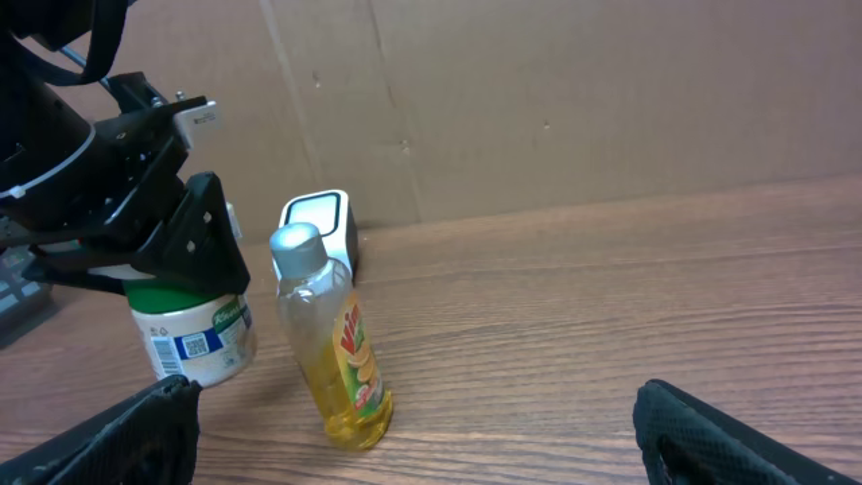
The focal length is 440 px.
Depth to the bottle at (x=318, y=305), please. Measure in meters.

Maybe 0.263 m.

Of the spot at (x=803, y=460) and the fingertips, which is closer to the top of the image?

The fingertips are closer to the top edge than the spot at (x=803, y=460).

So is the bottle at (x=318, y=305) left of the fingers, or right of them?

It's left for the bottle at (x=318, y=305).

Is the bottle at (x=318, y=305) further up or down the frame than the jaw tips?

In the frame, the bottle at (x=318, y=305) appears further up.

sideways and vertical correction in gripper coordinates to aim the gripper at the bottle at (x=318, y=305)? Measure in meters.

It's 0.066 m left and 0.073 m down in the gripper's frame.

